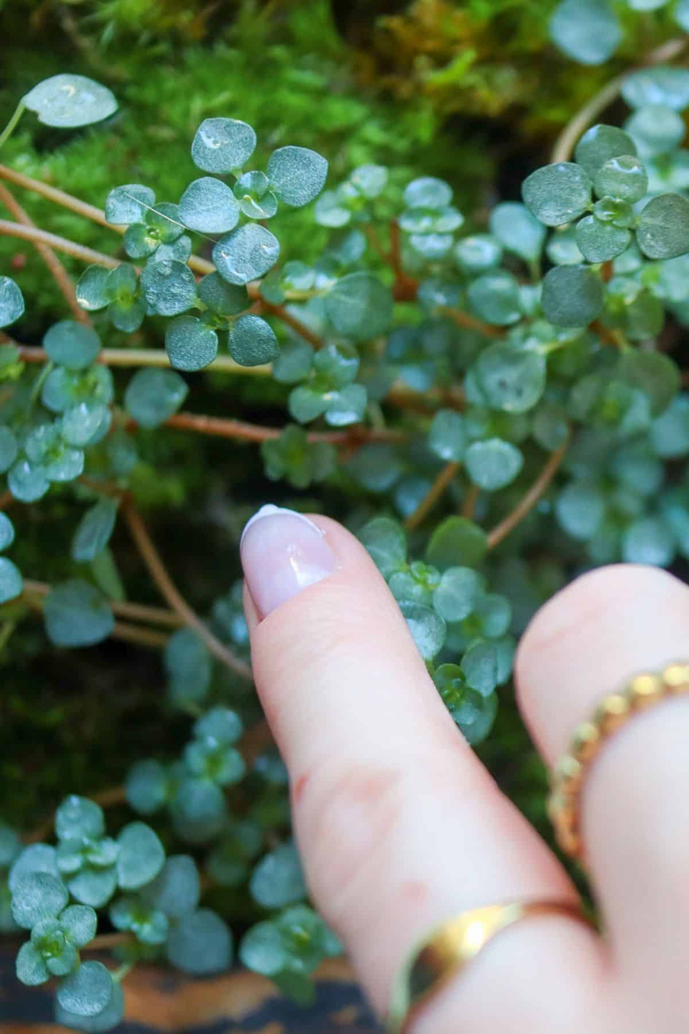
Input: how long is the thing, the blue-green leaf near (70, 101)
Answer in centimetres. Roughly is fine. Tell me briefly.
Output: It's about 1 cm long.
Input: What's the depth of the blue-green leaf near (70, 101) in this frame? Answer in centimetres. Roughly is fine. Tell me briefly.
Output: Roughly 16 cm from the viewpoint.
Input: please estimate depth for the thin stem near (146, 359)
Answer in centimetres. Roughly is fine. Tell me briefly.
Output: The camera is 17 cm from the thin stem near (146, 359).
